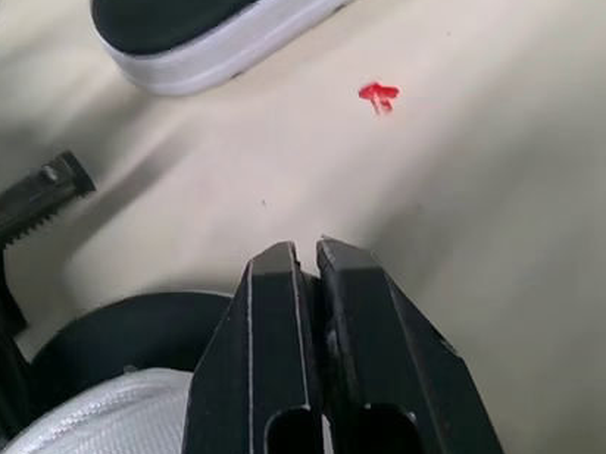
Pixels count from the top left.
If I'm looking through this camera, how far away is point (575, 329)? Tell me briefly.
Roughly 138 mm from the viewpoint.
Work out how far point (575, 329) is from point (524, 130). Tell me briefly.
Estimated: 57 mm.
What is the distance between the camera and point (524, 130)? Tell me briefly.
Somewhere near 163 mm.
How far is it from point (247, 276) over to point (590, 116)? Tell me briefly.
Straight line: 121 mm.
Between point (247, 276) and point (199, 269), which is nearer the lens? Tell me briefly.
Point (247, 276), I think.
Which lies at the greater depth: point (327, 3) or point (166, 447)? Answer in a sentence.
It's point (327, 3).
